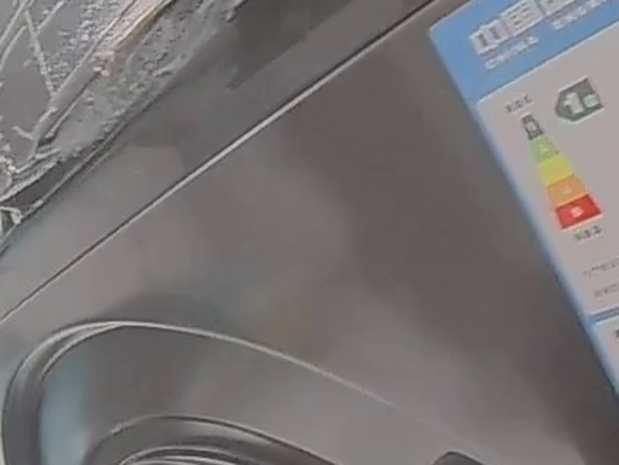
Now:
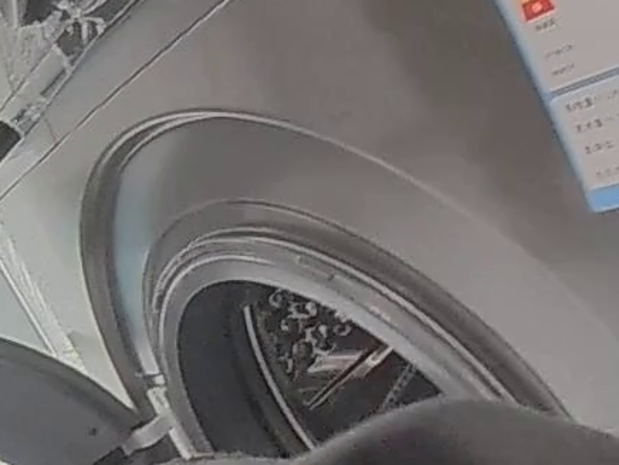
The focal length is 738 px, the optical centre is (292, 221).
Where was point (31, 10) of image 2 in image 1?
out of view
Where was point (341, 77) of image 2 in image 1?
[313, 291]
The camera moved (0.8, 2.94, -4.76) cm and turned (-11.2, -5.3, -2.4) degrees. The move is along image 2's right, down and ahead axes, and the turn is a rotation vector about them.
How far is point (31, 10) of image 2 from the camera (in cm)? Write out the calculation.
Same point in image 1: out of view, so can't triangulate
Estimated depth: about 34.1 cm
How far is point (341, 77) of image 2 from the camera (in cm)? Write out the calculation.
Same point in image 1: (313, 291)
Lens distortion: small
Corrected for the turn = (313, 291) rotated by (11.2, 5.3, 2.4) degrees = (382, 148)
Shift in y = 148 - 77 = 71 px
Pixels from centre = 148 - 221 = -73 px
Depth = (focal length * move down - pixels from centre * move ahead) / shift = (738 * 2.94 - (-73) * (-4.76)) / 71 = (2169.72 - 347.48) / 71 = 1822.24 / 71 = 25.7 cm
